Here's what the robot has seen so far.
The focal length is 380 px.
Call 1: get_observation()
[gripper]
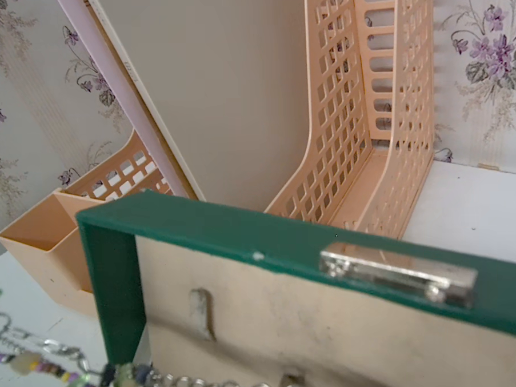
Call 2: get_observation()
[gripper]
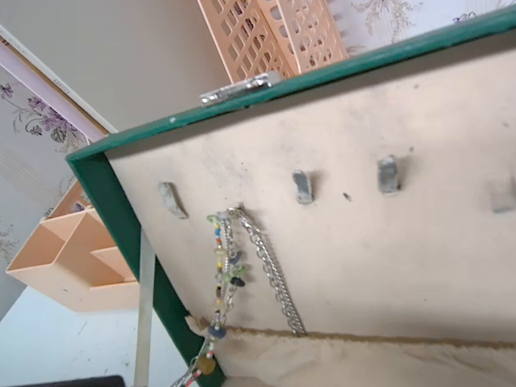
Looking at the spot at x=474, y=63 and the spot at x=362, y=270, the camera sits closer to the spot at x=474, y=63.
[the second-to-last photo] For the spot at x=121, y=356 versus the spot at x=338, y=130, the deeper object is the spot at x=338, y=130.
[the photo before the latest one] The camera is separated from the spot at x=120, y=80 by 29.0cm.
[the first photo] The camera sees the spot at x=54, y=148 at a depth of 63.7cm.
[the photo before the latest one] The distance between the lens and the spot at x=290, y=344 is 12.5cm.
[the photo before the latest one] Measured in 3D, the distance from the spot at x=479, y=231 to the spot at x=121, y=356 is 33.5cm.
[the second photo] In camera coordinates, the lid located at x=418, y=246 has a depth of 15.3cm.
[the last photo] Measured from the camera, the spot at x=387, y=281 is 17.0cm away.
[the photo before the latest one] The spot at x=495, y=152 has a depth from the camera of 43.4cm.
